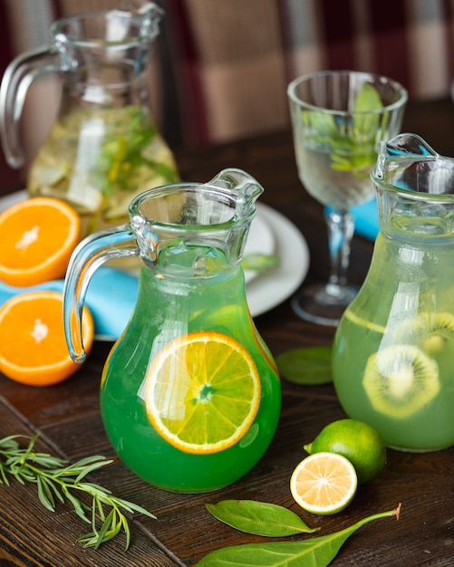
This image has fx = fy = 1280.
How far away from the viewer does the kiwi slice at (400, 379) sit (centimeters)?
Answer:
Looks like 75.9 centimeters.
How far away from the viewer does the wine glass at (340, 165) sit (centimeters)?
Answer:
Looks like 92.2 centimeters.
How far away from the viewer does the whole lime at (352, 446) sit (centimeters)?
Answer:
Looks like 74.9 centimeters.
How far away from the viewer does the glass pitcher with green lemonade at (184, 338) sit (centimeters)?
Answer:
Looks like 72.6 centimeters.
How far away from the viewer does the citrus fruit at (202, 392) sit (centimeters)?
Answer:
Looks like 72.7 centimeters.
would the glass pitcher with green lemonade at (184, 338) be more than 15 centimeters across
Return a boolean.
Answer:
False
